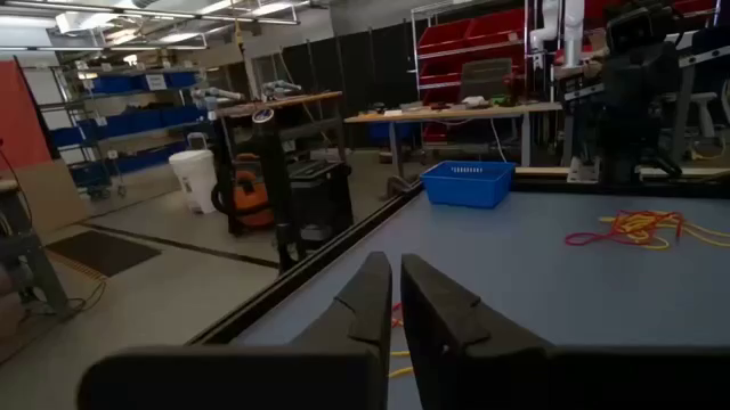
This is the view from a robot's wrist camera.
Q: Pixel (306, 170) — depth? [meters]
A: Approximately 2.608 m
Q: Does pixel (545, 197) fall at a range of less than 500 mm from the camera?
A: No
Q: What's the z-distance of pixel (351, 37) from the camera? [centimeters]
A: Approximately 444.3 cm
